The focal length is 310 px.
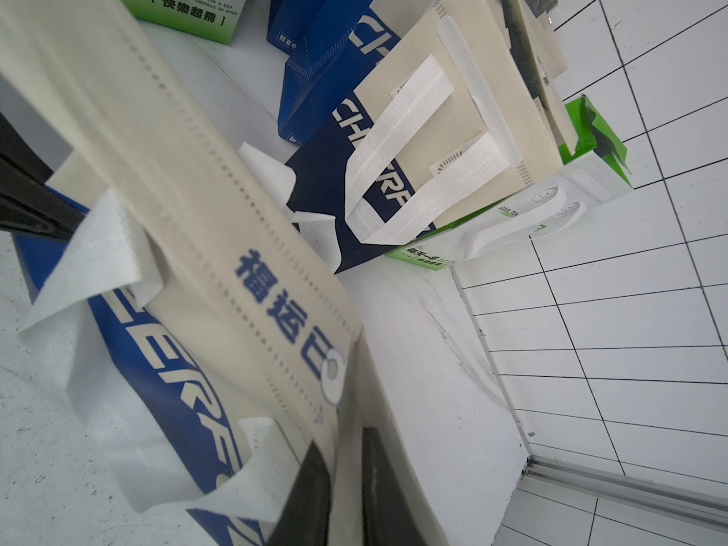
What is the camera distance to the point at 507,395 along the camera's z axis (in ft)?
2.116

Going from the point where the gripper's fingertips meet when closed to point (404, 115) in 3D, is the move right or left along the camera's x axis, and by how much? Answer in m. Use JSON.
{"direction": "right", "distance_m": 0.031}

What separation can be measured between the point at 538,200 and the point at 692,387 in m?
0.371

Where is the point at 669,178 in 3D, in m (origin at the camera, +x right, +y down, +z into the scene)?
(0.367, -0.106, 0.388)

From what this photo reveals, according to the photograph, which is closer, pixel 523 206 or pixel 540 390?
pixel 523 206

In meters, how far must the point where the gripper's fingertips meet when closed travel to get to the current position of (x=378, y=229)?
0.177

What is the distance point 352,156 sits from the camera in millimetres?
227

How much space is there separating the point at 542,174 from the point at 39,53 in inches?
9.06

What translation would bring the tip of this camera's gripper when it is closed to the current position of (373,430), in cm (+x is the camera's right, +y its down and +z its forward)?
(0.7, -1.1, -1.2)

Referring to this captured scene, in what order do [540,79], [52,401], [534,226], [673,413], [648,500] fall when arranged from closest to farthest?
[540,79]
[52,401]
[534,226]
[673,413]
[648,500]

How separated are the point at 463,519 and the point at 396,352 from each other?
260 mm

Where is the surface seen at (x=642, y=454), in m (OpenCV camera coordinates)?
(0.449, 0.273, 0.519)

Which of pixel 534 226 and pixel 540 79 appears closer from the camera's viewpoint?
pixel 540 79

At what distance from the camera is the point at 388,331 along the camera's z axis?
0.454 m

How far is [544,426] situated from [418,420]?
325mm

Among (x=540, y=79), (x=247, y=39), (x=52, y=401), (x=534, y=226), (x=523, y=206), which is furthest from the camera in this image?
(x=247, y=39)

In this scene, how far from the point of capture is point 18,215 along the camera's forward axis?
0.395ft

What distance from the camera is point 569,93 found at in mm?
415

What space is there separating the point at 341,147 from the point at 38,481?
328 mm

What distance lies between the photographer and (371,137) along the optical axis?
218 millimetres

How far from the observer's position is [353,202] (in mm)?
241

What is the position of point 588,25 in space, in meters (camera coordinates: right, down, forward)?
(0.269, -0.278, 0.382)

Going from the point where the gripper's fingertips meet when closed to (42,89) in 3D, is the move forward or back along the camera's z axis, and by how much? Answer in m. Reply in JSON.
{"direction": "back", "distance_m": 0.040}

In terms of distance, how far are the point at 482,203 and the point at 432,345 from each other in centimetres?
32.5

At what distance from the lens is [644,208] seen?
41.1cm

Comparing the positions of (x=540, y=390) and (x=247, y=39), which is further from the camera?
(x=540, y=390)

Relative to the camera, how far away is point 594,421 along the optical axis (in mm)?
550
